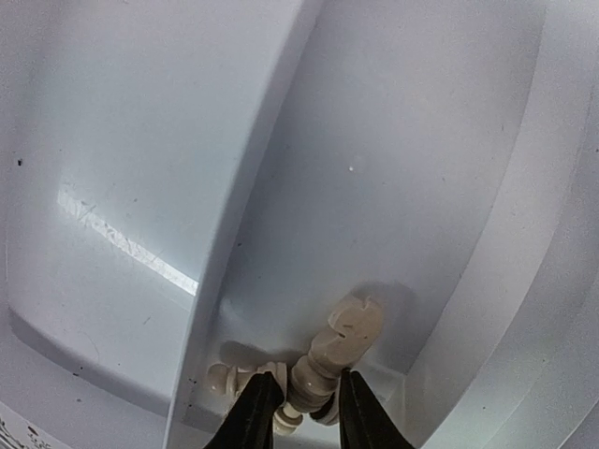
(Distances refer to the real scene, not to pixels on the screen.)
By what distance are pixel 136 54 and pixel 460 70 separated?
10.5 centimetres

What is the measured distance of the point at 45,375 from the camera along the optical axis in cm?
10.3

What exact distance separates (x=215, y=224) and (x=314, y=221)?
31 millimetres

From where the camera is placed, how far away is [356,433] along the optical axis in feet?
0.222

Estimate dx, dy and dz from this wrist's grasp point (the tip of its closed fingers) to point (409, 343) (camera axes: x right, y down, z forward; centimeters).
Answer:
(3.8, -0.8, 1.4)

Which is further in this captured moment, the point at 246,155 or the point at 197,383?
the point at 197,383

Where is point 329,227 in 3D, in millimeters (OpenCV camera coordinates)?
(9, 2, 97)

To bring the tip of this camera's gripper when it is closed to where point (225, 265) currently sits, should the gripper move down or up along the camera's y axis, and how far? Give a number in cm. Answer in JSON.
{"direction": "up", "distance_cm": 3.9}

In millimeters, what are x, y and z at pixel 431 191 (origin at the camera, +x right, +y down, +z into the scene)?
(41, -10, 95)

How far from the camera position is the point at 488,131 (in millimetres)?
90

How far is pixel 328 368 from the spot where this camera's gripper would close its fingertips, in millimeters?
9

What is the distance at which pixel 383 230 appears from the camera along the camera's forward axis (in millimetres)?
97

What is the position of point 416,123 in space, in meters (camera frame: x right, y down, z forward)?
(0.035, -0.030, 0.090)

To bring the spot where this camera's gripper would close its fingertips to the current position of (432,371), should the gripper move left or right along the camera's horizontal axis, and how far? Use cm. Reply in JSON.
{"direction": "right", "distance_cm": 4.5}

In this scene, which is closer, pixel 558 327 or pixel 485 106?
pixel 485 106

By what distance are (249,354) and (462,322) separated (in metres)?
0.075

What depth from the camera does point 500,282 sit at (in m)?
0.082

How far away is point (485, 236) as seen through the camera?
0.314 feet

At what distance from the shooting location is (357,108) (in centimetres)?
8.9

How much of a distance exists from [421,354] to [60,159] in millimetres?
151

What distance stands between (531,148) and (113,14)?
0.146 meters

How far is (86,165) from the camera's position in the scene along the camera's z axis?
0.302 feet

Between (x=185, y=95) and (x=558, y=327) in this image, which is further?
(x=558, y=327)

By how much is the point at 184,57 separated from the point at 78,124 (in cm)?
4.5

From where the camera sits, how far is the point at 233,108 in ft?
0.292
